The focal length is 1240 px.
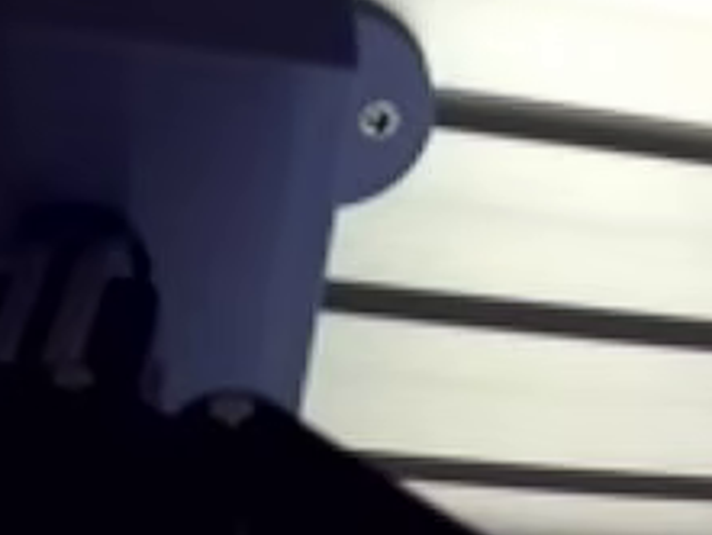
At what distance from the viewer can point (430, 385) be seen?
29.7cm

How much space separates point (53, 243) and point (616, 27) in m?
0.130

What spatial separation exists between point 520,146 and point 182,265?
9.7 centimetres

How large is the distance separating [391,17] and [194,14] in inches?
2.55

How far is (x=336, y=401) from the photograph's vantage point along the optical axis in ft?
0.980

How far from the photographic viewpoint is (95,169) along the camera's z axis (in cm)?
18.2

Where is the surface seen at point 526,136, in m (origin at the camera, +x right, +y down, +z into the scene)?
(0.037, -0.028, 0.262)

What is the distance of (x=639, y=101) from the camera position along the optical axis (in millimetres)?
256

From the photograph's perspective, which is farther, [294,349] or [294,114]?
[294,349]

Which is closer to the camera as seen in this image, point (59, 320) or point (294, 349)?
point (59, 320)

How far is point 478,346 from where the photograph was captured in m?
0.291

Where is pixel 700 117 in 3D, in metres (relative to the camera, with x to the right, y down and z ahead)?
(0.074, -0.031, 0.258)

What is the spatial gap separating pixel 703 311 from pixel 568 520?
0.073 metres

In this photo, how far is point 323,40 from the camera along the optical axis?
0.596 feet

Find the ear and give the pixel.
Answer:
(375, 120)

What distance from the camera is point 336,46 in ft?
0.593

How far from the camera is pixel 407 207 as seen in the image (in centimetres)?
26.9

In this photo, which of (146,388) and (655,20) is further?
(655,20)
